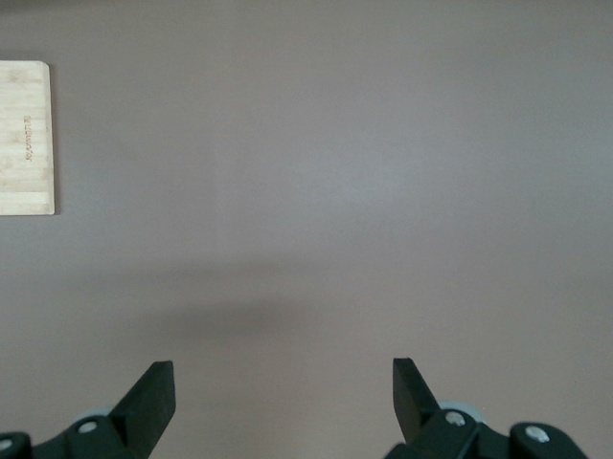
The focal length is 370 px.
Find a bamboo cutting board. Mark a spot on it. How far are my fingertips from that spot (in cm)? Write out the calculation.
Where the fingertips would meet: at (284, 365), depth ≈ 16.4 cm
Bamboo cutting board: at (26, 143), depth ≈ 57.3 cm
Ahead = object depth - fingertip depth = 57.3 - 16.4 = 40.9 cm
Right of the fingertips ≈ -43.1 cm
Down from the fingertips ≈ -19.6 cm
Straight-line distance = √(ahead² + right² + down²) = √(40.9² + (-43.1)² + (-19.6)²) = 62.6 cm
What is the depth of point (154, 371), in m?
0.141
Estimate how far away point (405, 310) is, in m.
0.611
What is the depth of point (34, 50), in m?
0.582
